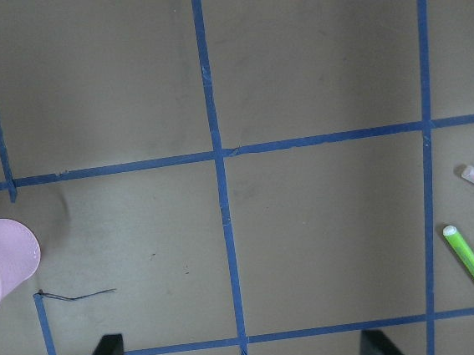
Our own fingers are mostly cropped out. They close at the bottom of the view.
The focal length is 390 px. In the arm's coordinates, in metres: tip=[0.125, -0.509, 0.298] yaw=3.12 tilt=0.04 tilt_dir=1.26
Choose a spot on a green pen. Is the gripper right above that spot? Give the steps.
Green pen: pixel (451, 234)
Spot straight below the gripper: (224, 211)
Gap right in the image ≈ 0.265 m
Gap up in the image ≈ -0.030 m
Image right, in the arm's axes = (cos(yaw), sin(yaw)) = (cos(3.12), sin(3.12)) = (-1.000, 0.022)
Image up, in the arm's axes = (-sin(yaw), cos(yaw)) = (-0.022, -1.000)
Move = gap right · image right + gap up · image up = 0.265 · (-1.000, 0.022) + (-0.030) · (-0.022, -1.000) = (-0.264, 0.036) m
Target = tip + move = (0.125, -0.509) + (-0.264, 0.036) = (-0.139, -0.473) m
Distance to move = √((-0.264)² + 0.036²) = 0.266 m
Lined up (within 0.02 m)? 0.266 ≥ 0.02, so no
